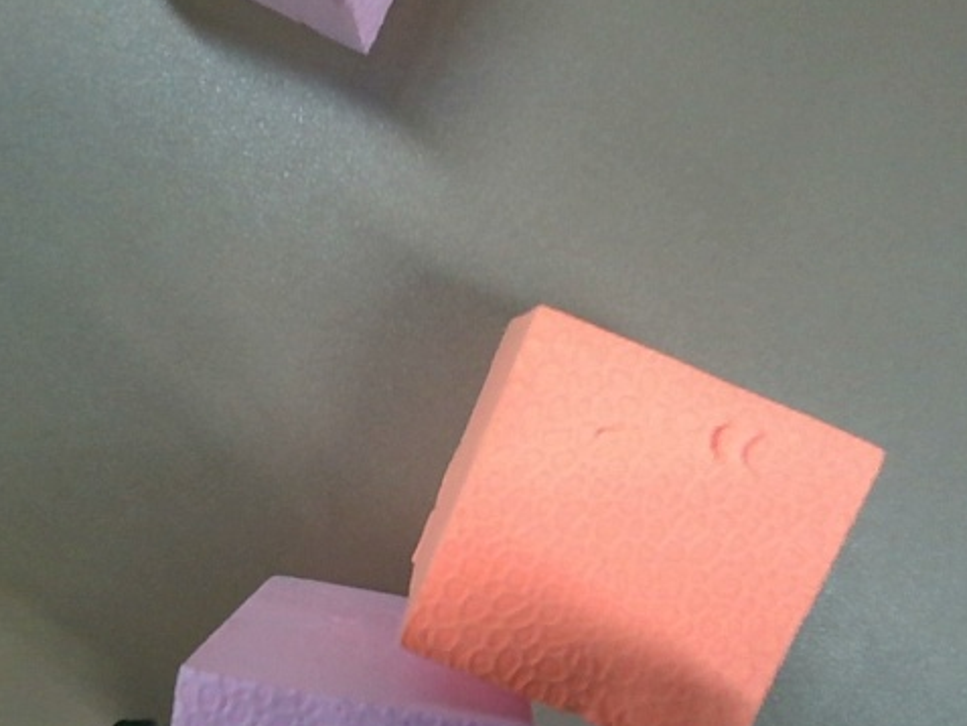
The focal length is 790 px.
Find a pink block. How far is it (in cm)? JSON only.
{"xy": [345, 7], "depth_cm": 15.1}
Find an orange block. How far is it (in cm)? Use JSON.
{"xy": [639, 524], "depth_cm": 12.2}
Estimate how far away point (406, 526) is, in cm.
18.8
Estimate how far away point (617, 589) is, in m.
0.123
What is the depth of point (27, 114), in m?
0.177
